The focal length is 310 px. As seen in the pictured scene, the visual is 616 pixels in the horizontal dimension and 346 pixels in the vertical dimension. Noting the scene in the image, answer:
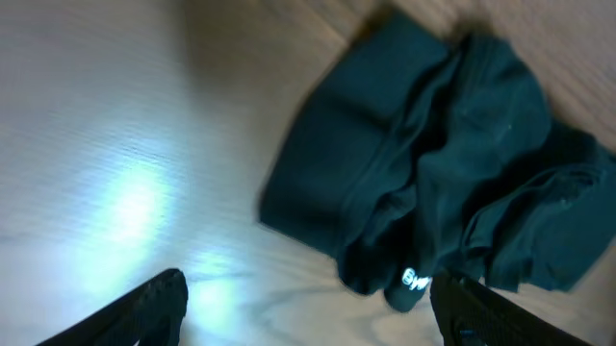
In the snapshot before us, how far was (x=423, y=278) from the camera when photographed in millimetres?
240

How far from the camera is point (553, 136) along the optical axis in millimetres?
245

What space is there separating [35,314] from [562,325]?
60.6cm

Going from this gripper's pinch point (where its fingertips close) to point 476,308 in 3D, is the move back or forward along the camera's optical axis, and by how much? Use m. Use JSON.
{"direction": "back", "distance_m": 0.024}

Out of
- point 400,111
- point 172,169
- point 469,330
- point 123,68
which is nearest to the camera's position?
point 469,330

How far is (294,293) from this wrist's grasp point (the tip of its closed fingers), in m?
0.18

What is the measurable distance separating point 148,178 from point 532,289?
0.45 metres

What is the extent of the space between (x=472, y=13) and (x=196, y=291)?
0.973 ft

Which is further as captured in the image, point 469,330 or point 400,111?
point 400,111

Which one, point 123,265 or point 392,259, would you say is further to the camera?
point 392,259

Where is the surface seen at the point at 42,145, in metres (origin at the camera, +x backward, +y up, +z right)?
(-0.174, 0.016, -0.150)

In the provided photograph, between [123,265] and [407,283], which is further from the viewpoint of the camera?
[407,283]

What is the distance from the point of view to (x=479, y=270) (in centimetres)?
29.0

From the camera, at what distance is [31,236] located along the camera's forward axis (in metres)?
0.19

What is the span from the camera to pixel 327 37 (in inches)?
8.10

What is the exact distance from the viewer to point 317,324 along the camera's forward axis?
0.944 ft

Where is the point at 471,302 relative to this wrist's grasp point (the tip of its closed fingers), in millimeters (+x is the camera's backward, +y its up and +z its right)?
(21, 3, 39)

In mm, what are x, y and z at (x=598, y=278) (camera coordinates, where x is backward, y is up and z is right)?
(-433, -147, 403)

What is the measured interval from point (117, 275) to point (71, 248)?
1.32 inches

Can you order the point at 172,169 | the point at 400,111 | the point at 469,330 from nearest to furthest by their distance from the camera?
the point at 469,330
the point at 172,169
the point at 400,111

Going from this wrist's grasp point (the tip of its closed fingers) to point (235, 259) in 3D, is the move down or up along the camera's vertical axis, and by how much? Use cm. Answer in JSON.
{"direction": "down", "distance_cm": 3.2}

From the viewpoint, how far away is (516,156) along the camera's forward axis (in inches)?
9.72

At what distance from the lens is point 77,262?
201 mm

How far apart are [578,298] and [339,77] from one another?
0.48m

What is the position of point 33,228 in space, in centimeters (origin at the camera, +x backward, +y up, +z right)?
(-18.6, -3.3, -16.6)

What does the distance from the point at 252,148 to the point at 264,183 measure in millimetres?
27

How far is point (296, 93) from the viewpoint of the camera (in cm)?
21.1
